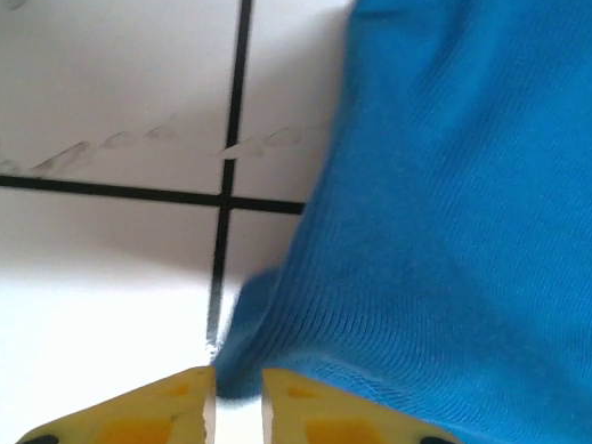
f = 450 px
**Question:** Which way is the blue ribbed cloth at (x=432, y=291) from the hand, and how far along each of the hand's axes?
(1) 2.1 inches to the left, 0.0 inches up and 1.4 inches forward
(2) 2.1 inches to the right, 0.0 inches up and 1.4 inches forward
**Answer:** 2

